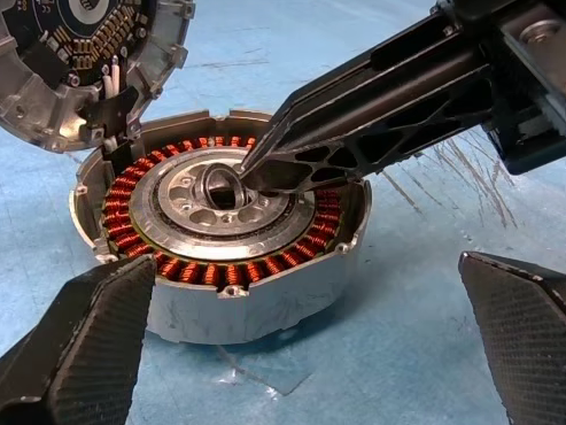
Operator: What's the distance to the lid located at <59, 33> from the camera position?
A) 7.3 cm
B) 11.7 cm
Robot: B)
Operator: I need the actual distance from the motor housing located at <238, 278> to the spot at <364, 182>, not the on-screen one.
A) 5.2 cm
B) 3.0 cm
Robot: A)
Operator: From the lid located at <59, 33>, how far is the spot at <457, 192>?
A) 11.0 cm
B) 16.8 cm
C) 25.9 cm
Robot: B)
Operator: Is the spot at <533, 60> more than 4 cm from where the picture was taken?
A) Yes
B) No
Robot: A)
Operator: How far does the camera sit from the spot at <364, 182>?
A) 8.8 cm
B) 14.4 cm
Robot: B)
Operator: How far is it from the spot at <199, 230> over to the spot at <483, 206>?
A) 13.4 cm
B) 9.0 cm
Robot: A)
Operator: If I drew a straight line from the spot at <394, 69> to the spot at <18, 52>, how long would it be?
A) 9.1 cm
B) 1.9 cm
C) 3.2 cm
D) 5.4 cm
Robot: A)
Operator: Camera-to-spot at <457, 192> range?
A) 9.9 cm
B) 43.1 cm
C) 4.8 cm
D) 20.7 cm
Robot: D)
